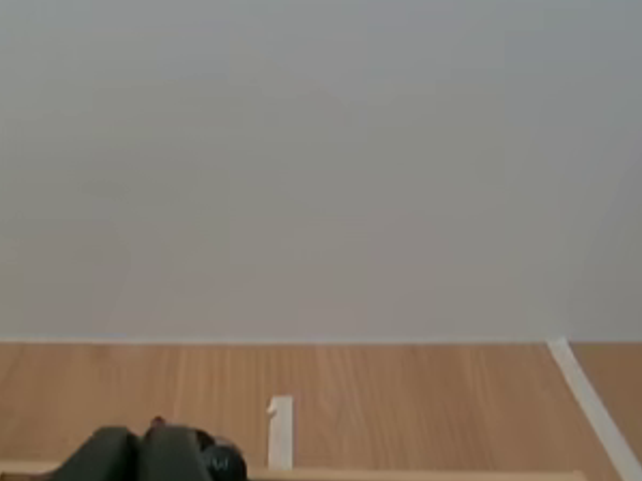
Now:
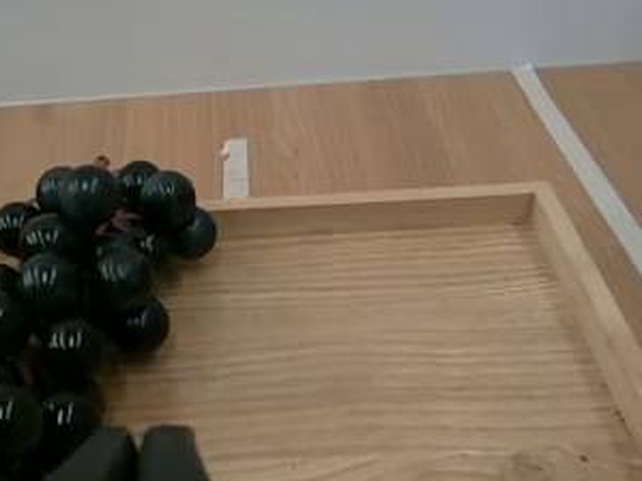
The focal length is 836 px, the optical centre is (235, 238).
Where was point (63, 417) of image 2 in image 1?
out of view
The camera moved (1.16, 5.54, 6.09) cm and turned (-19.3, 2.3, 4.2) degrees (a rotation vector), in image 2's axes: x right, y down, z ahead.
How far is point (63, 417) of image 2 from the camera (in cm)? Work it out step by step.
In image 1: out of view, so can't triangulate
Depth by eye ≈ 23.5 cm
